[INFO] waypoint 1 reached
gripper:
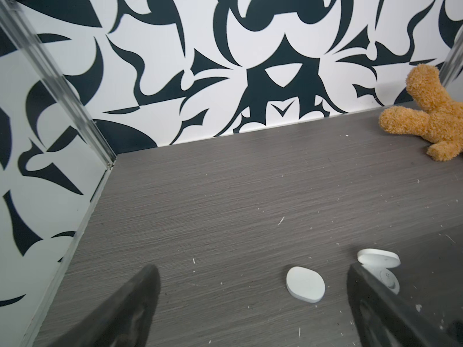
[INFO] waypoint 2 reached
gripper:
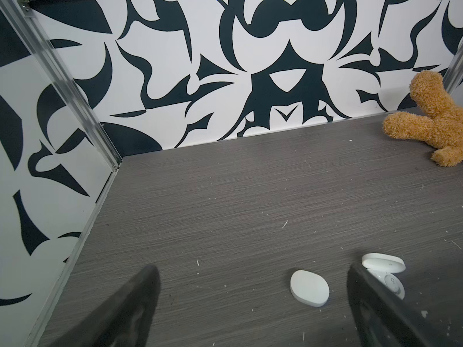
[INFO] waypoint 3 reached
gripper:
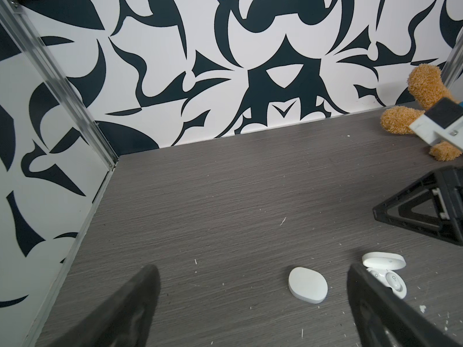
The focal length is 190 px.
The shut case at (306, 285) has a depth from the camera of 29.9 centimetres.
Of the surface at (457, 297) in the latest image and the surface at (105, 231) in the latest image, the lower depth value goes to the surface at (457, 297) in the latest image.
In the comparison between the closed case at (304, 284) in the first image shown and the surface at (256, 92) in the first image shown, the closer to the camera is the closed case at (304, 284) in the first image shown.
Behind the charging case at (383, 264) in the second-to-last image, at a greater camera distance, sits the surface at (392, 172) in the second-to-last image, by 16.6 centimetres.
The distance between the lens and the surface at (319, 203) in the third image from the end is 42.2 centimetres.
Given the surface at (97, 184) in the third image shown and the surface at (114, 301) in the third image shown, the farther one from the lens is the surface at (97, 184) in the third image shown.
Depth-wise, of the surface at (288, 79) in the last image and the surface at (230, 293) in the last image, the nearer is the surface at (230, 293) in the last image.
